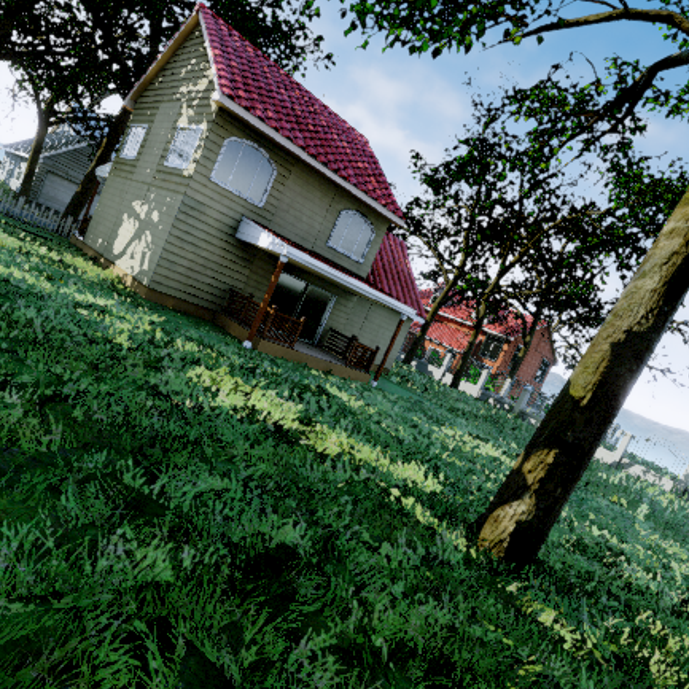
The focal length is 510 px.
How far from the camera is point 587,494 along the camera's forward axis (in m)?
14.8

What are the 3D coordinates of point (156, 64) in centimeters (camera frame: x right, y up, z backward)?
(-704, 1047, -1949)

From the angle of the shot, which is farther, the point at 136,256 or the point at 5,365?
the point at 136,256

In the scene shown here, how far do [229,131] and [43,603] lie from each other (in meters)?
15.1

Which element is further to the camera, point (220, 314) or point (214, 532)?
point (220, 314)

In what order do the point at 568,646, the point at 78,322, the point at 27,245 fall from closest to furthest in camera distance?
the point at 568,646 → the point at 78,322 → the point at 27,245

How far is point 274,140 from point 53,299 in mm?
8960

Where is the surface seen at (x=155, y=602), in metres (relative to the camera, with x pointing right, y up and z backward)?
(-1.18, -1.60, -3.11)

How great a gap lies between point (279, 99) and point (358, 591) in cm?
1693

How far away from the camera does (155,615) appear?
115 inches

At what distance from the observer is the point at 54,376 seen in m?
5.95

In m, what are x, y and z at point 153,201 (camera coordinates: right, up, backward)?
(-6.27, 4.67, -16.90)

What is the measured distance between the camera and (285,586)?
12.1 ft

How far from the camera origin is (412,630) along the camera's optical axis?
12.6 ft

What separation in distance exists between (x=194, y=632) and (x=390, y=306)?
15.3 meters

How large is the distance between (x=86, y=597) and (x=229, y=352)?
949cm

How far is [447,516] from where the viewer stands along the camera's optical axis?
23.2 feet

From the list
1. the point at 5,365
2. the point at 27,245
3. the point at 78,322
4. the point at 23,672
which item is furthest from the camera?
the point at 27,245

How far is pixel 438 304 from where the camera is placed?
3750 centimetres

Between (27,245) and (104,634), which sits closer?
(104,634)

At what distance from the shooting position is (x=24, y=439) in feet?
13.9

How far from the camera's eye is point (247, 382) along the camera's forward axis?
9926mm

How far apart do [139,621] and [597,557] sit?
8240 millimetres
